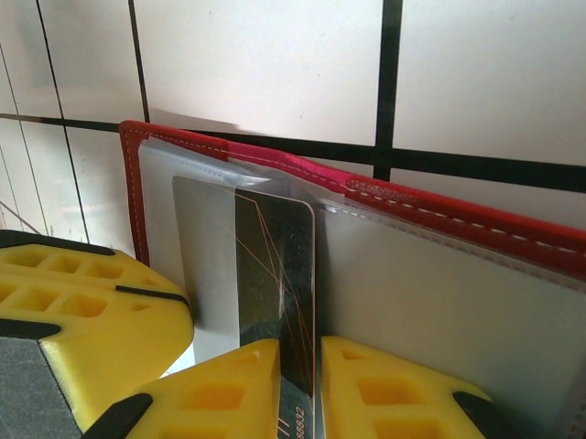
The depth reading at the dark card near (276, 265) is 87 mm.
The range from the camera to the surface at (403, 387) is 69 mm.
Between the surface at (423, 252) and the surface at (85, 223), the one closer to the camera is the surface at (423, 252).
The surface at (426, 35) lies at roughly 62 mm from the camera.
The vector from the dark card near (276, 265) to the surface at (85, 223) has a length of 183 mm.
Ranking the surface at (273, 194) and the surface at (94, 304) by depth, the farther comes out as the surface at (94, 304).
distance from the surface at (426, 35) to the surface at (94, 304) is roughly 107 mm
